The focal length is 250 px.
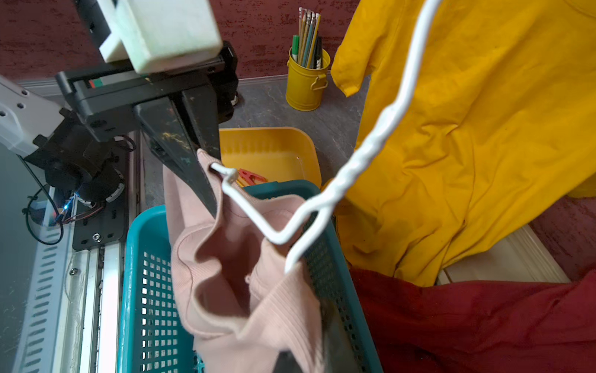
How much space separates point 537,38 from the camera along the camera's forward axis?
0.276m

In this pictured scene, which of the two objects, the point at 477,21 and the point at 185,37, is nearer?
the point at 185,37

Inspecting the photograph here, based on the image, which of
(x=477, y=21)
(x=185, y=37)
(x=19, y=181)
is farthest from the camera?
(x=19, y=181)

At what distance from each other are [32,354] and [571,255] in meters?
0.868

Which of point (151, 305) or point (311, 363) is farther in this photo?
point (151, 305)

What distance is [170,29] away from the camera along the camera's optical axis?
0.097 meters

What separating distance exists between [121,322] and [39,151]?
221mm

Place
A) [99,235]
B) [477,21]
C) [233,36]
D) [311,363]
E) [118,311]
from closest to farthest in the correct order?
[311,363], [477,21], [118,311], [99,235], [233,36]

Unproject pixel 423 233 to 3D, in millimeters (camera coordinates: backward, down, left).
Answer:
(-423, 74, -217)

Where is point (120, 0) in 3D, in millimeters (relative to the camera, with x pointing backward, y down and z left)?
(-87, -60, 61)

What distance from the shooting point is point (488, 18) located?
11.19 inches

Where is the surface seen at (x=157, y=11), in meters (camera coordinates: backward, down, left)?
(-0.093, -0.060, 0.052)

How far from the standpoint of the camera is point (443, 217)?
43.7 centimetres

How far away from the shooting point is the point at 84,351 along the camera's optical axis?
0.359m

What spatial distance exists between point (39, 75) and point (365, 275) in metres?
0.785

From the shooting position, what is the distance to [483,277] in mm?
456

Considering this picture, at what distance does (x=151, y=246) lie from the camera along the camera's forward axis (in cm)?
35.3

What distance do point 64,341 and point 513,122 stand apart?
0.700 m

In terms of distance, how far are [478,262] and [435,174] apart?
0.181 m

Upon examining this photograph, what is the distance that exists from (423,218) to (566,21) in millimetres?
303

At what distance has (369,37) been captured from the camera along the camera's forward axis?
348 mm

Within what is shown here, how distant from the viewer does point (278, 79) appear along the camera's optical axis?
0.675 metres

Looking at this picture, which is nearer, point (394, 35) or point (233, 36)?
point (394, 35)
